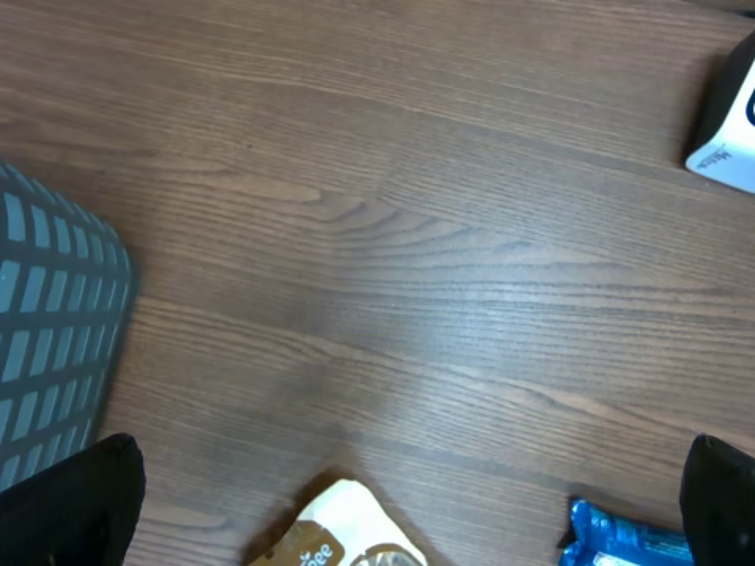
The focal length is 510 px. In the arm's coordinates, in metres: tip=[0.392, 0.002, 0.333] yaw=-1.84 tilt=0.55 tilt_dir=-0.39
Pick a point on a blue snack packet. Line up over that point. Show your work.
Blue snack packet: at (617, 541)
Going straight down, the gripper lands at: (374, 359)
Offset right in the picture ≈ 0.199 m
Offset up in the picture ≈ -0.146 m
Picture right, in the arm's axes = (cos(yaw), sin(yaw)) = (cos(-1.84), sin(-1.84)) = (-0.266, -0.964)
Picture up, in the arm's axes = (-sin(yaw), cos(yaw)) = (0.964, -0.266)
Move = offset right × picture right + offset up × picture up = 0.199 × (-0.266, -0.964) + (-0.146) × (0.964, -0.266) = (-0.194, -0.153) m
Goal = tip + move = (0.392, 0.002) + (-0.194, -0.153) = (0.198, -0.151) m
Distance to move = √((-0.194)² + (-0.153)²) = 0.247 m
Lined up to begin with (within 0.02 m)? 0.247 ≥ 0.02, so no
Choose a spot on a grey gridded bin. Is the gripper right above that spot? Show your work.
Grey gridded bin: at (16, 269)
Going straight down, the gripper lands at: (374, 359)
Offset right in the picture ≈ -0.175 m
Offset up in the picture ≈ 0.052 m
Picture right, in the arm's axes = (cos(yaw), sin(yaw)) = (cos(-1.84), sin(-1.84)) = (-0.266, -0.964)
Picture up, in the arm's axes = (-sin(yaw), cos(yaw)) = (0.964, -0.266)
Move = offset right × picture right + offset up × picture up = -0.175 × (-0.266, -0.964) + 0.052 × (0.964, -0.266) = (0.097, 0.155) m
Goal = tip + move = (0.392, 0.002) + (0.097, 0.155) = (0.489, 0.157) m
Distance to move = √(0.097² + 0.155²) = 0.183 m
Lined up (within 0.02 m)? 0.183 ≥ 0.02, so no
